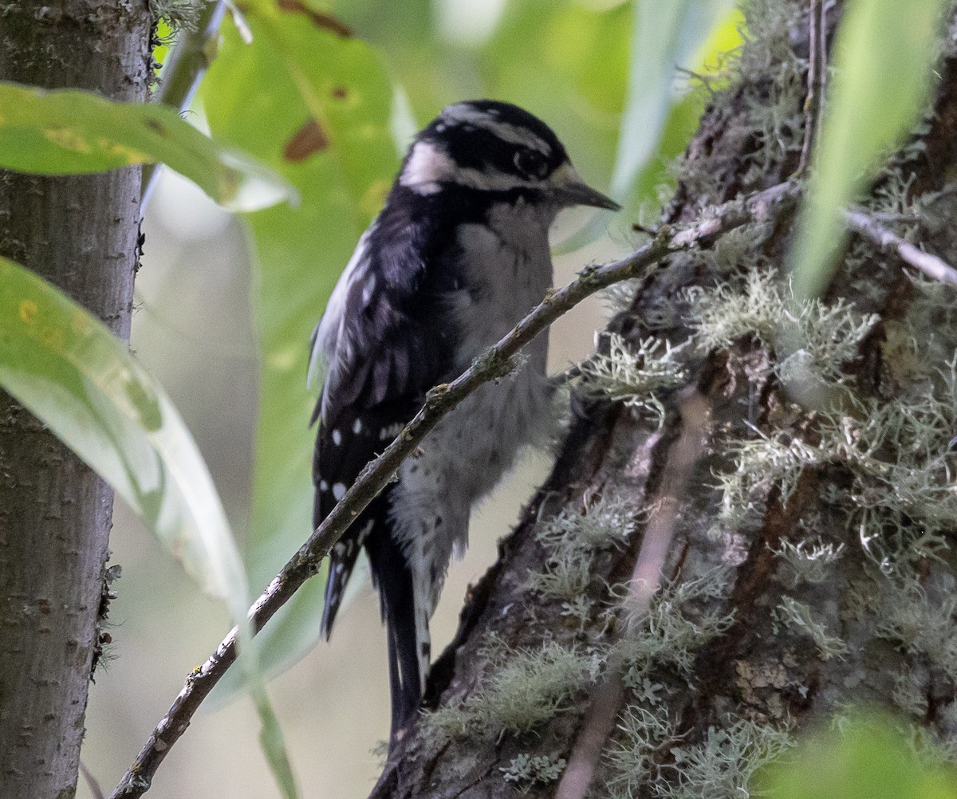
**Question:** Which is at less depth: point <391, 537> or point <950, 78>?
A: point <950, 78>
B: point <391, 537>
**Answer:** A

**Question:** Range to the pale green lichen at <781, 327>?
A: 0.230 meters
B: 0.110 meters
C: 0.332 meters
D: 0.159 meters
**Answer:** C

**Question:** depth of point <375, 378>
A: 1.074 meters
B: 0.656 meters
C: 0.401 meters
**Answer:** C

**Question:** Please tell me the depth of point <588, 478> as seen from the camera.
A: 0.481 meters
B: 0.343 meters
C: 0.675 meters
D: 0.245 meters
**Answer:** B

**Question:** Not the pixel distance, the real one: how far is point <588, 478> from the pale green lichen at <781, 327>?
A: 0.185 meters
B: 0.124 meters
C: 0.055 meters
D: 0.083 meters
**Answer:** C

